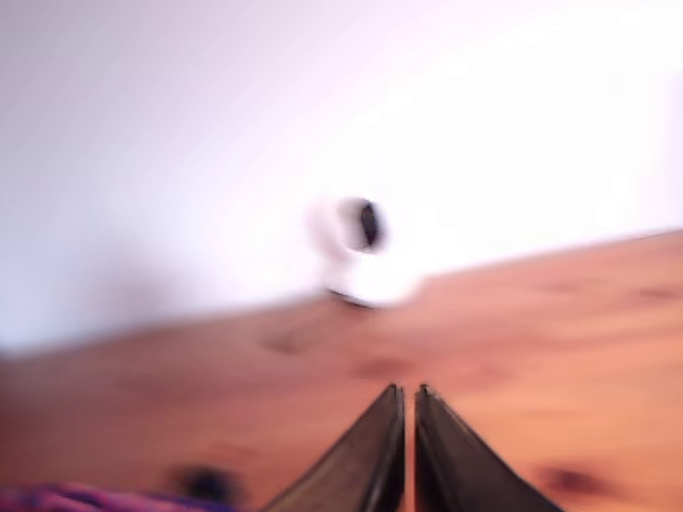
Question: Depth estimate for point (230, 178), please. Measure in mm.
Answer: Around 836 millimeters.

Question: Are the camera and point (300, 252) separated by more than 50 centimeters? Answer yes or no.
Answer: Yes.

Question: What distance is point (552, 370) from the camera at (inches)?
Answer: Around 21.3 inches.

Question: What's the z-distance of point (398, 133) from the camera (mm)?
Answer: Around 772 millimeters.

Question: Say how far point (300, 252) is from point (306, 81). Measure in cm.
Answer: Around 19.9 centimeters.

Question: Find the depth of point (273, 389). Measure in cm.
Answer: Around 64.8 centimeters.

